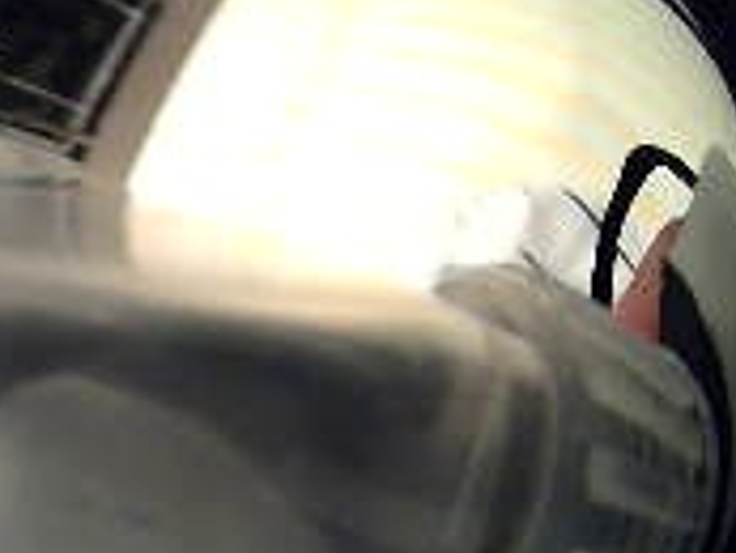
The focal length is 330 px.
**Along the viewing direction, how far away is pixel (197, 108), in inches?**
Roughly 20.5 inches.

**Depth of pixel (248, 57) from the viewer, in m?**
It's about 0.496 metres away.

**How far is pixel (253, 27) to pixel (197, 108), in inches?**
Just about 7.5 inches.

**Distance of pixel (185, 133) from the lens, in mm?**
517 millimetres.

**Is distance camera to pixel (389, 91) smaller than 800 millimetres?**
Yep.

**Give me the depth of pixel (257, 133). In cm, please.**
Approximately 43.9 centimetres.

